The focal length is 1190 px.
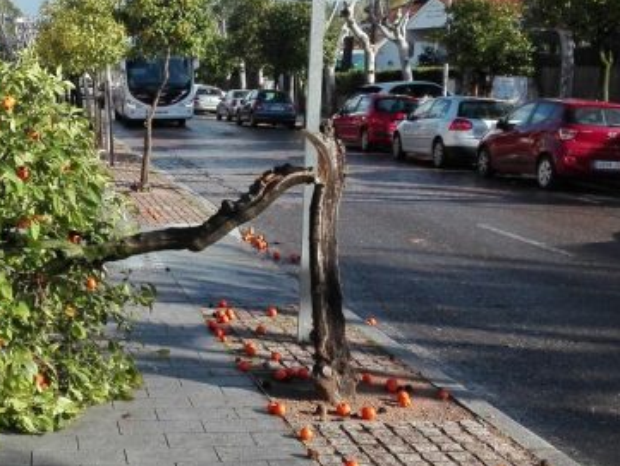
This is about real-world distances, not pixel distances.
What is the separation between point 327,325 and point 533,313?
3549mm

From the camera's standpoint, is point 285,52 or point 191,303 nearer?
point 191,303

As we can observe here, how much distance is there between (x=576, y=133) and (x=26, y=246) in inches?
586

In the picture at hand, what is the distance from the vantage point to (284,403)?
6.34 meters

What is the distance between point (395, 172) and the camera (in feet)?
75.2

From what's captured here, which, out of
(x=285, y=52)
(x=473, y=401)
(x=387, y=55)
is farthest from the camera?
(x=387, y=55)

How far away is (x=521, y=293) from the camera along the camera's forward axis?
10381 millimetres

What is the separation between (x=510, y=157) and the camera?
2059cm

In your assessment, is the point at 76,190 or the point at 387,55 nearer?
the point at 76,190

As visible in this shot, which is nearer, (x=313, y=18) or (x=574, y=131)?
(x=313, y=18)

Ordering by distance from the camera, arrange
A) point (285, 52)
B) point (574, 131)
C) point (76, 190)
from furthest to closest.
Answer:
point (285, 52), point (574, 131), point (76, 190)

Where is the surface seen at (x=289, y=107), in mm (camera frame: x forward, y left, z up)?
(43389, 756, 4567)

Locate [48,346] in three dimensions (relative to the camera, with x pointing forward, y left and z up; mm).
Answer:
(5755, 1275, -556)

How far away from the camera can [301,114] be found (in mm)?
47380

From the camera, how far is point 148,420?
234 inches

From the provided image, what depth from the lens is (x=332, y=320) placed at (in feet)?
20.8

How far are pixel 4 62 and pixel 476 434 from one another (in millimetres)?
2959

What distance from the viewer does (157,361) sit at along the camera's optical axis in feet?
23.4

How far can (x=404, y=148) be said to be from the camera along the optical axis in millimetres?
26143

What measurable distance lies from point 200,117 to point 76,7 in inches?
1298

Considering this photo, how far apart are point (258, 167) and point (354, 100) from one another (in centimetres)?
708

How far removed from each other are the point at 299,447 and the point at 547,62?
31957mm

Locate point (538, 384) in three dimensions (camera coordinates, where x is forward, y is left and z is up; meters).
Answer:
(7.37, -1.37, -0.91)
